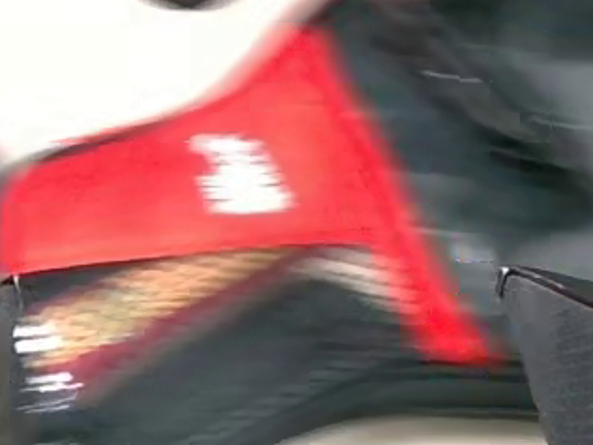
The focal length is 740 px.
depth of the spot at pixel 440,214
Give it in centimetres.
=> 23.5 centimetres, roughly.
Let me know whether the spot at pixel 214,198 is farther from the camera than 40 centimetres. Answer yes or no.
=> no
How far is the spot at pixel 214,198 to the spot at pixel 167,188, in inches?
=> Approximately 0.7 inches.
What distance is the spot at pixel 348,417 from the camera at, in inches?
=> About 8.4 inches from the camera.
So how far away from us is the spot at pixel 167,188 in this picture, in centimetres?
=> It's 24.5 centimetres away.
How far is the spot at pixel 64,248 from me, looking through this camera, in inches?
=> The depth is 9.0 inches.
